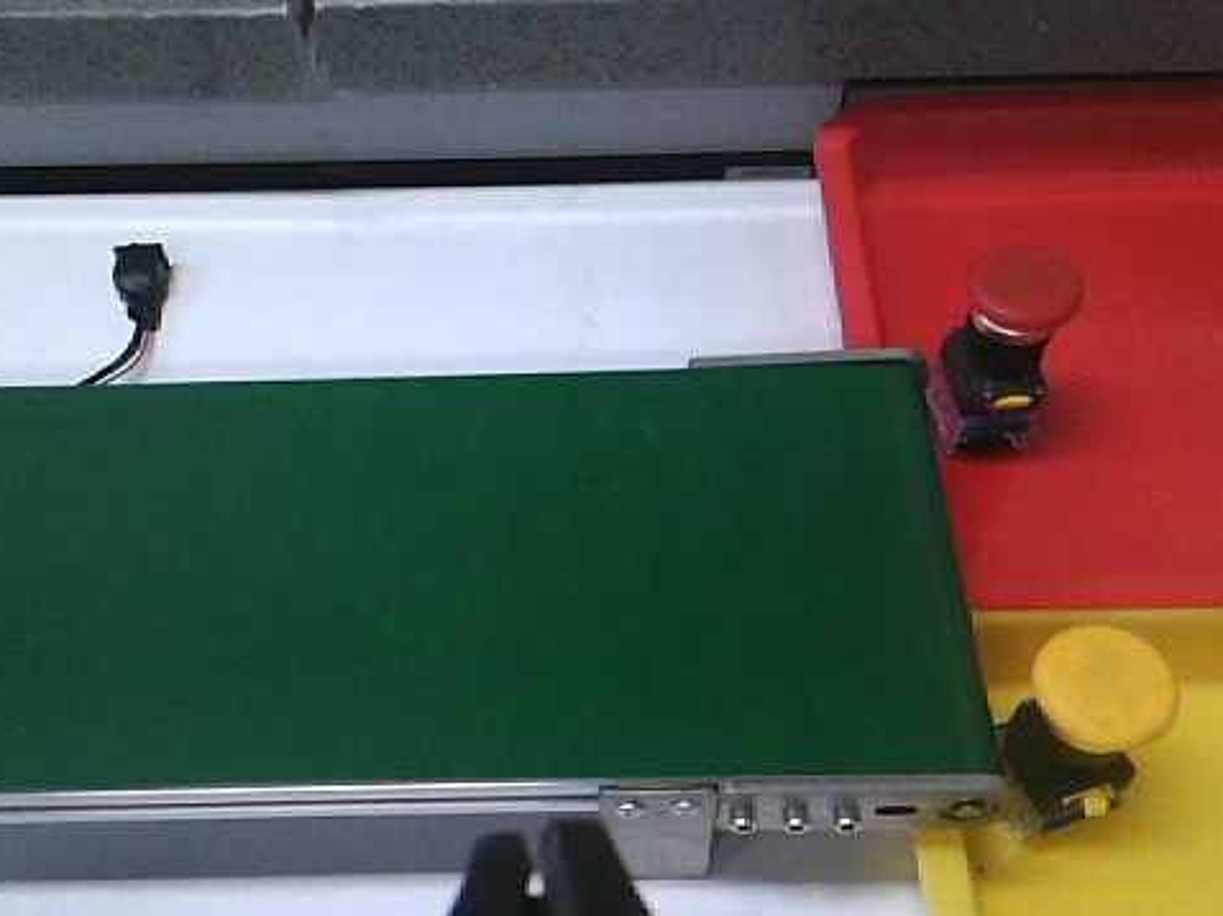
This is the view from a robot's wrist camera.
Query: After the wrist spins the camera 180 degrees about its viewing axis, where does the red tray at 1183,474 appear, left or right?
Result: Left
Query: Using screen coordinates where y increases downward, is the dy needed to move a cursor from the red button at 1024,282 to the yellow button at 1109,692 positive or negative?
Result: Positive
